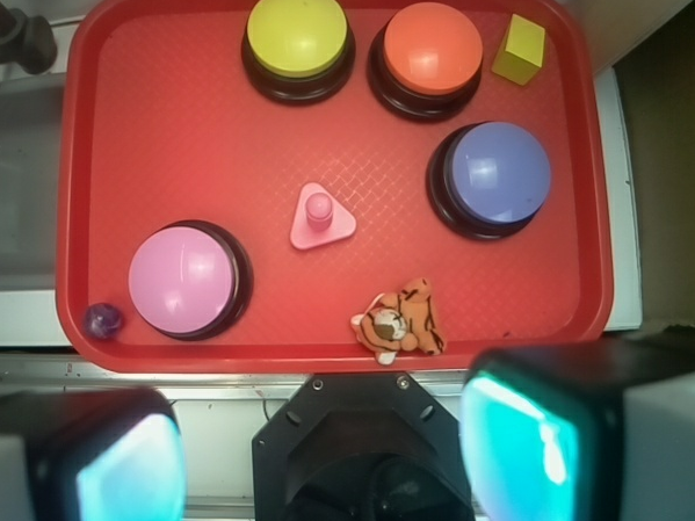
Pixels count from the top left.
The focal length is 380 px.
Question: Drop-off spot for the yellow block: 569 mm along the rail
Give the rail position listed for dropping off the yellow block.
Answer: The listed drop-off position is 569 mm along the rail.

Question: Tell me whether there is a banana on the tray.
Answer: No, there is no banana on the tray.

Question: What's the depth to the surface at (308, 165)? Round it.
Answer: ~0.28 metres

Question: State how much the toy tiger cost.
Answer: Can't tell from the photo.

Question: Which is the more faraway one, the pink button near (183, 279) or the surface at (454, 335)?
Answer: The surface at (454, 335)

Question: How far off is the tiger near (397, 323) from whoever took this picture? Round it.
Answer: ~0.26 metres

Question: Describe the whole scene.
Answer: A red tray holds several round push buttons with dark bases, along with a few small items such as a toy tiger, a pink triangular piece with a knob, a yellow block and a small purple ball. Parts of a gripper with glowing blue-green pads show at the bottom of the view.

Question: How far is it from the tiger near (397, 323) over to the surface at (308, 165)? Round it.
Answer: ~0.13 metres

